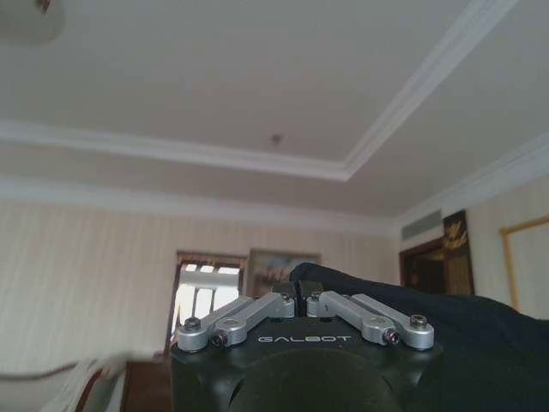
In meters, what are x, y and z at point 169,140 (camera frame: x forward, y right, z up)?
(2.618, -0.823, 0.537)

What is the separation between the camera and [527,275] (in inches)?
91.21

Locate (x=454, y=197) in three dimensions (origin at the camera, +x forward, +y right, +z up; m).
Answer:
(3.142, 1.669, 0.110)

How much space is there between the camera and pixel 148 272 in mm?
3222

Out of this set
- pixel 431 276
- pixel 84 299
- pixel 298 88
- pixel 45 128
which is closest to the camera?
pixel 298 88

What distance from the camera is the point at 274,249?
3.632m

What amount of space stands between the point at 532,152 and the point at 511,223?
1.739ft

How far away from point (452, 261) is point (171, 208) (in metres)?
2.739

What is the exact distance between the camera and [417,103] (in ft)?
6.456

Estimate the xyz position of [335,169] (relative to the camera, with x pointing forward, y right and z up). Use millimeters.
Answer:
(2925, 521, 347)

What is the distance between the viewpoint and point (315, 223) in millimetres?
3818

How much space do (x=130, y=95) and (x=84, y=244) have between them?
172.9 cm

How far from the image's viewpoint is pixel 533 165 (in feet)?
7.855

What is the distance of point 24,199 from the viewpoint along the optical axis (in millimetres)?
3196

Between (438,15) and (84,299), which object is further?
(84,299)

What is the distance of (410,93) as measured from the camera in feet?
6.490

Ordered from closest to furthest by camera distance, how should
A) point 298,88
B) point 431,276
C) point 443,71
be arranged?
point 443,71, point 298,88, point 431,276

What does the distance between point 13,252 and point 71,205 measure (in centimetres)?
63.1

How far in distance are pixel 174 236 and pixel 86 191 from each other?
948 millimetres

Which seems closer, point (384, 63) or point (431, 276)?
point (384, 63)

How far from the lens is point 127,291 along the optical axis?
10.253 feet

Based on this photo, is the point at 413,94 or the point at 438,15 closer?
the point at 438,15

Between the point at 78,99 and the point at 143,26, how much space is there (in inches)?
33.54
